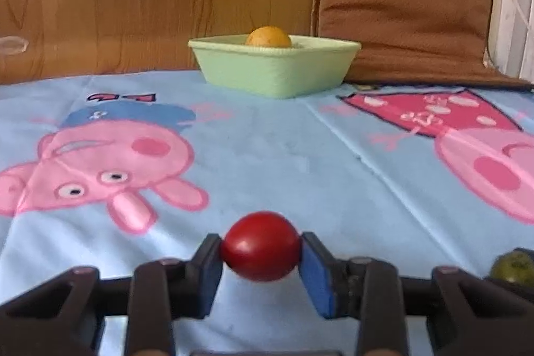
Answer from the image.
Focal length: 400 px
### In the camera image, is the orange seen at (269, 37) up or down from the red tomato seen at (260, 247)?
up

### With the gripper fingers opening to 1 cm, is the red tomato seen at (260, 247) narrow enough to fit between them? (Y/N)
N

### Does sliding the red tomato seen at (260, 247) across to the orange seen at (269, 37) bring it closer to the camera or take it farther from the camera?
farther

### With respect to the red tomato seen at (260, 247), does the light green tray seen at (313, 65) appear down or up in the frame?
up

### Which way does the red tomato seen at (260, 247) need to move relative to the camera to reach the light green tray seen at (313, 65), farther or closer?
farther

